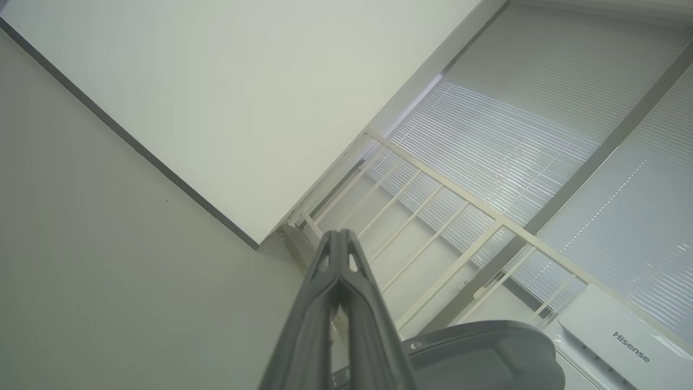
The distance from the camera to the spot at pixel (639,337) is 0.45 m.
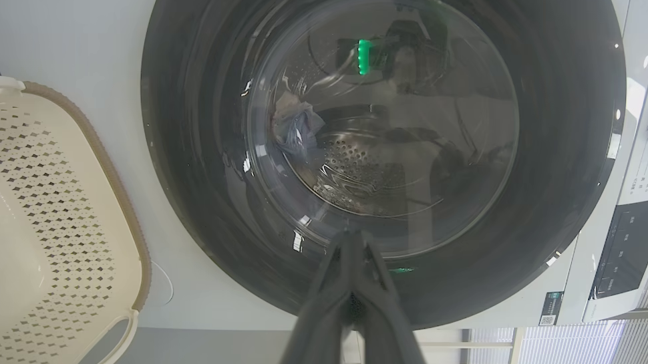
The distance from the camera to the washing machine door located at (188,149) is 0.39 m.
